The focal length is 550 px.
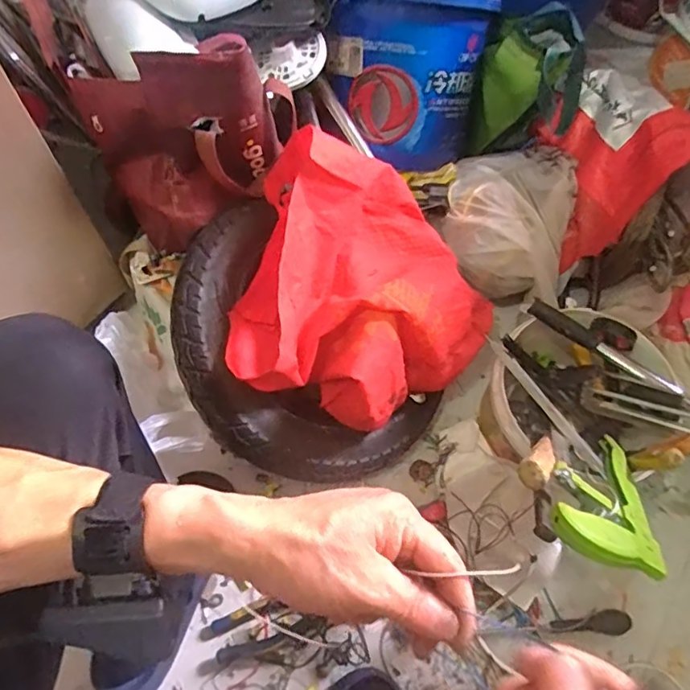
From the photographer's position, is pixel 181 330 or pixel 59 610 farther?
pixel 181 330

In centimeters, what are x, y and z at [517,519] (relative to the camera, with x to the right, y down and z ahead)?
(21.7, 22.0, 69.8)

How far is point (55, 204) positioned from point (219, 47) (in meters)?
0.282

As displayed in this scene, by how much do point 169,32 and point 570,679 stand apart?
30.04 inches

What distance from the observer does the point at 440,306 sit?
63.7 centimetres

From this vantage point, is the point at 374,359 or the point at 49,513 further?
the point at 374,359

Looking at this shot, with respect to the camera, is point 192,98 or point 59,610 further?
point 192,98

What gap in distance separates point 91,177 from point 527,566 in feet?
2.723

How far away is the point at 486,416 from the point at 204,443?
1.289ft

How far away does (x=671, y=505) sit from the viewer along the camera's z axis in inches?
30.74

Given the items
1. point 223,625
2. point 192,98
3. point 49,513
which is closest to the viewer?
point 49,513

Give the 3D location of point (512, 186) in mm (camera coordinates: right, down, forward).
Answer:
(254, -240, 841)

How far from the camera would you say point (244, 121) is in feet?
2.062

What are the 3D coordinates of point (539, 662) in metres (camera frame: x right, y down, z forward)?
(0.089, 0.145, 0.254)

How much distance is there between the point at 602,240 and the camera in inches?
31.96

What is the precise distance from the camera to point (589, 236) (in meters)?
0.831

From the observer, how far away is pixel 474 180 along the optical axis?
83.9 cm

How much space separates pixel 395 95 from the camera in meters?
0.799

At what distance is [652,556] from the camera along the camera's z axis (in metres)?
0.487

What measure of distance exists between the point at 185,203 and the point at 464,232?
390 millimetres

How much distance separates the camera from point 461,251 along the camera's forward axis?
807mm

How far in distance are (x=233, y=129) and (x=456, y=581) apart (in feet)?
1.749

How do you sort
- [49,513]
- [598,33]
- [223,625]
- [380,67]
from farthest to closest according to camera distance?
[598,33] → [380,67] → [223,625] → [49,513]
